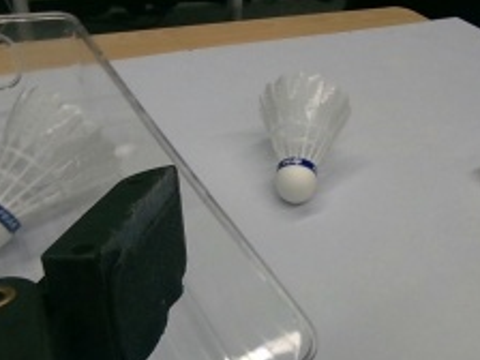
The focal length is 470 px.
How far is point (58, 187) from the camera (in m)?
0.233
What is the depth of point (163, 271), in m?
0.093
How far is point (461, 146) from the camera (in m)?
0.389
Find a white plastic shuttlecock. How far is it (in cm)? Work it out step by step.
Position in the image: (303, 101)
Endpoints: (264, 120), (328, 149)
Size in the image = √((328 - 264)² + (149 - 120)²) = 70 px
Actual size ≈ 4.8 cm
Depth = focal length × actual size / size in the image = 470 × 4.8 / 70 = 32.2 cm
